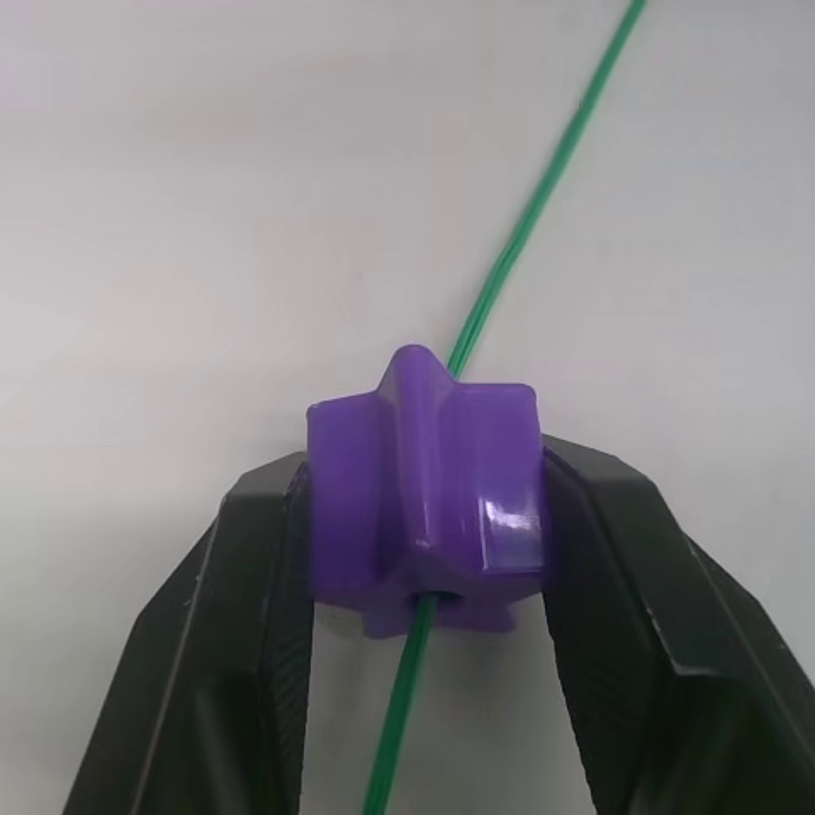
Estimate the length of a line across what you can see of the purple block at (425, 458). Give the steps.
True size ~ 3.1 cm
Edges: (420, 346), (431, 592)
Size in the image = sqrt((431 - 420)**2 + (592 - 346)**2) = 246 px
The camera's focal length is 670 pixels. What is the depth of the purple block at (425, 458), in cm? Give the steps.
Depth = focal length * true size / size in the image = 670 * 3.1 / 246 = 8.4 cm
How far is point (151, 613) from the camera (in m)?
0.065
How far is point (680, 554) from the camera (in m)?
0.066
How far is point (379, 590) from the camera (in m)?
0.089
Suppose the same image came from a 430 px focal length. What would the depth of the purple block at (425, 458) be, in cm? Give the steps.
Depth = focal length * true size / size in the image = 430 * 3.1 / 246 = 5.4 cm
